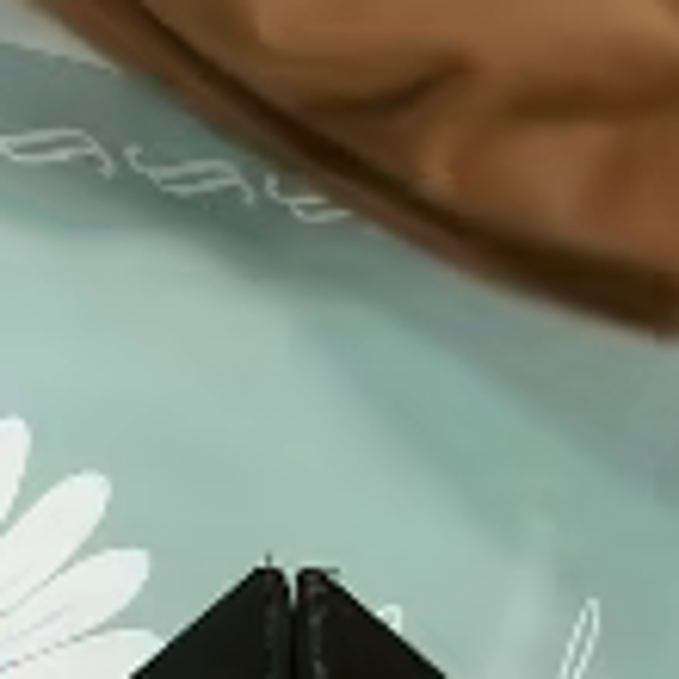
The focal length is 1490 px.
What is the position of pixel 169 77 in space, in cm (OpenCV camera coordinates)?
(-3.6, -5.6, 31.9)

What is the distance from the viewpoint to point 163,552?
314mm

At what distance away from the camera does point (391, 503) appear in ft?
1.147

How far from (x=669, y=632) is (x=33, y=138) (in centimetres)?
21.7

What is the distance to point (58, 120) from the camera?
30.6cm

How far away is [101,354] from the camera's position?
309mm

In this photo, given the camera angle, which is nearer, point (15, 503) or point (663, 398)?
point (15, 503)

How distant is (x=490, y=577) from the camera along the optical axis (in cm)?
36.6

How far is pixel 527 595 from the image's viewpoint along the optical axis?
14.67 inches

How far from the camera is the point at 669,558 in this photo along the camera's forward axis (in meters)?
0.402

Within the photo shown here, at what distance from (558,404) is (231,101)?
0.394 ft

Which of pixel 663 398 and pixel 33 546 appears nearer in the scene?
pixel 33 546

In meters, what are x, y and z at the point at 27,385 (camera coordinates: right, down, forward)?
(-0.063, 0.009, 0.299)

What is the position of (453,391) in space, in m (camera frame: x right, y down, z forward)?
(0.028, 0.013, 0.362)

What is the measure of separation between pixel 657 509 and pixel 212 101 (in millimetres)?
168

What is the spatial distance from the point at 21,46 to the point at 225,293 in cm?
6.8

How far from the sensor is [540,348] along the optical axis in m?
0.379

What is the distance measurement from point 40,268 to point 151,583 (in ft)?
0.230

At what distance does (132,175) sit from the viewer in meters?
0.315

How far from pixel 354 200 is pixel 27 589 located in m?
0.116
